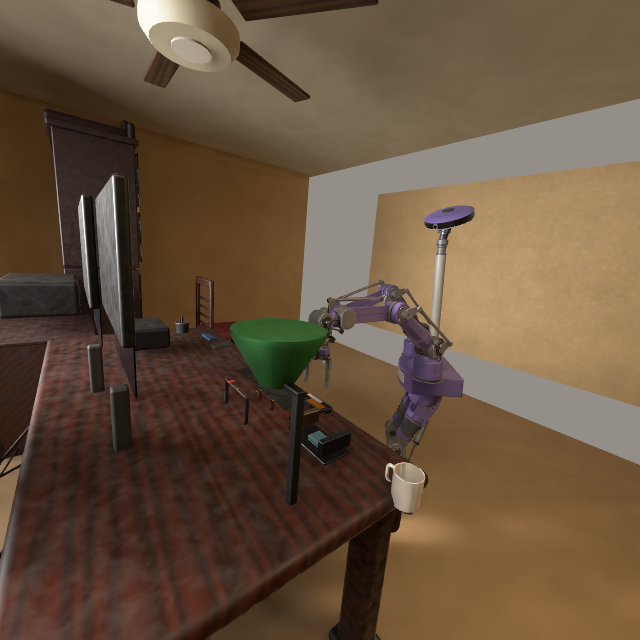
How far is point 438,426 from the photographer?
2848 millimetres

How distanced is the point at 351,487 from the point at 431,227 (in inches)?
50.21

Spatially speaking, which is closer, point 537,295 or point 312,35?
point 312,35

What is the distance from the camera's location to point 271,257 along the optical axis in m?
5.068

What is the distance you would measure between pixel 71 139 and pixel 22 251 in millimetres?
1618

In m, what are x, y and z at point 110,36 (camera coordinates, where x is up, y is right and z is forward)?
(1.867, -1.380, 2.032)

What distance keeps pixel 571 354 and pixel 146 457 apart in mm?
5031

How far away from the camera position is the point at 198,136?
148.52 inches

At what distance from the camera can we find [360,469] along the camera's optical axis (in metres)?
1.001

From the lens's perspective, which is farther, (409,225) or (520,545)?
(409,225)

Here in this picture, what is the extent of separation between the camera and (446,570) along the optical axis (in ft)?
4.958

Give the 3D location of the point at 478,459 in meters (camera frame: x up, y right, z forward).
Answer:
(-1.088, 1.236, 2.406)

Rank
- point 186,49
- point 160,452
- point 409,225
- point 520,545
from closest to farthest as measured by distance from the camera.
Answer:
1. point 160,452
2. point 186,49
3. point 520,545
4. point 409,225

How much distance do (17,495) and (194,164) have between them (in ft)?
13.858

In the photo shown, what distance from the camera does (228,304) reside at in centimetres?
478.4

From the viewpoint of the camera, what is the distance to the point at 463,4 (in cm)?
155.9

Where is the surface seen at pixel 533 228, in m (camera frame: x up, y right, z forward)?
(1.298, 3.029, 4.377)

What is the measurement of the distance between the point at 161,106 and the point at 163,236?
150.9cm

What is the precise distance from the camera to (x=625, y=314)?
145.65 inches

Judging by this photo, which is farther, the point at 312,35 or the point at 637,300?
the point at 637,300

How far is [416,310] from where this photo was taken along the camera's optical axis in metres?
1.345

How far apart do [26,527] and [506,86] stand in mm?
3327

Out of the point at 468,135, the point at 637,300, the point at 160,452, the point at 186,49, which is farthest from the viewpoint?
the point at 637,300
